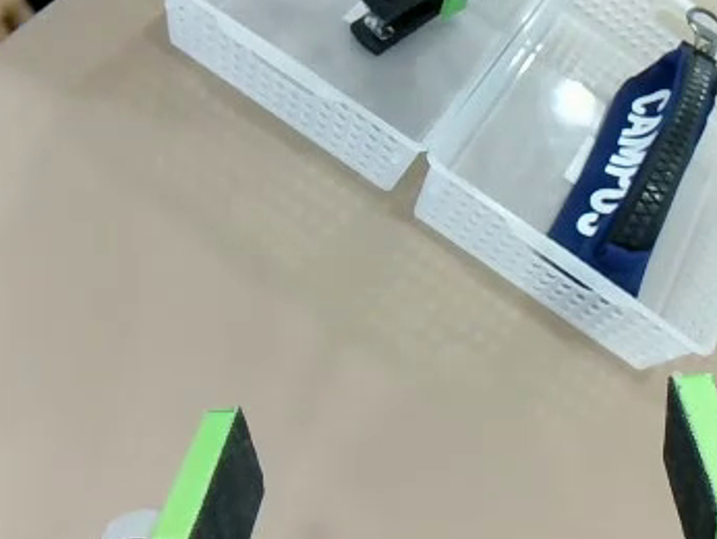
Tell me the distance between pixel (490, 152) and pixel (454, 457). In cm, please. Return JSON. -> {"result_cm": 22.3}
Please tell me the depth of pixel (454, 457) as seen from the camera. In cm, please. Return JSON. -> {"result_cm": 44.4}
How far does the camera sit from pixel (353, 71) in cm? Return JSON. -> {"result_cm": 53.7}
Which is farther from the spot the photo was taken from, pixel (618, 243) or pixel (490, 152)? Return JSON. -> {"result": "pixel (490, 152)"}
